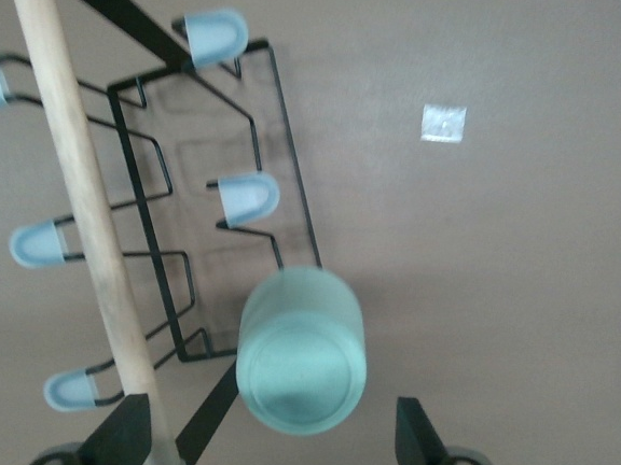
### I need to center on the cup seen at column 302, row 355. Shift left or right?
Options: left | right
right

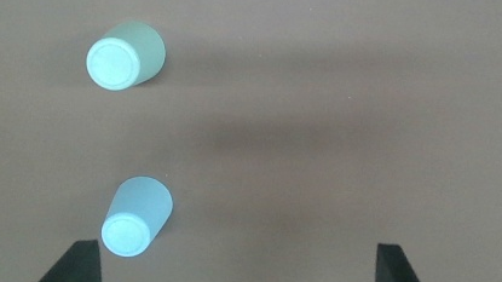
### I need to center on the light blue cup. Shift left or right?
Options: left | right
left

